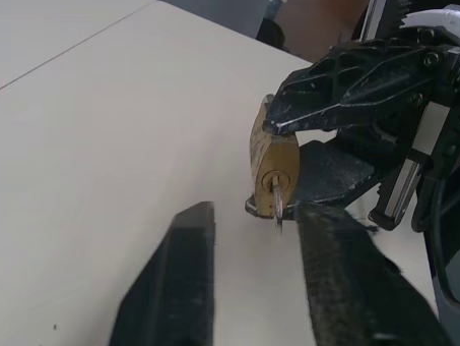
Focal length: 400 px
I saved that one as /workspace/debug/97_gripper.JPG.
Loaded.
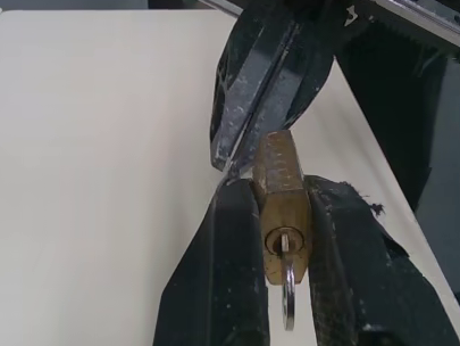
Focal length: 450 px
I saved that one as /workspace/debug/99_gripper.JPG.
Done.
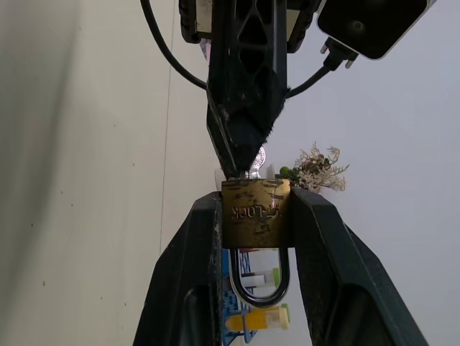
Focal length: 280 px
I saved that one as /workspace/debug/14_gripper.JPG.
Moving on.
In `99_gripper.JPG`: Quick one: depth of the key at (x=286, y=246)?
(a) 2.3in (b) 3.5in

b

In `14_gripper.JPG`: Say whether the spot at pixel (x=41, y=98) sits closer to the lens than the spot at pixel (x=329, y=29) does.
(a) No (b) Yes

a

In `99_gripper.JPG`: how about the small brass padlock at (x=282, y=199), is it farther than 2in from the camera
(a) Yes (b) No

a

